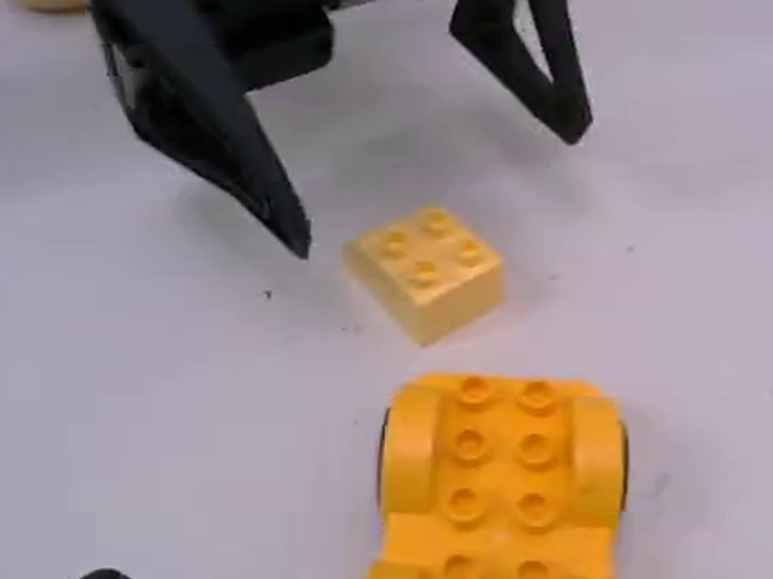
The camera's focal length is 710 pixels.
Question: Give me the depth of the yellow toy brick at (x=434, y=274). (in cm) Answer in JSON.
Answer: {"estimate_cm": 21.0}

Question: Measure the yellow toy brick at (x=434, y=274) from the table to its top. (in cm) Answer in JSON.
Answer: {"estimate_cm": 2.4}

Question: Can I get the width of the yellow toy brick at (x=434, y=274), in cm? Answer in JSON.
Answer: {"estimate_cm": 4.0}

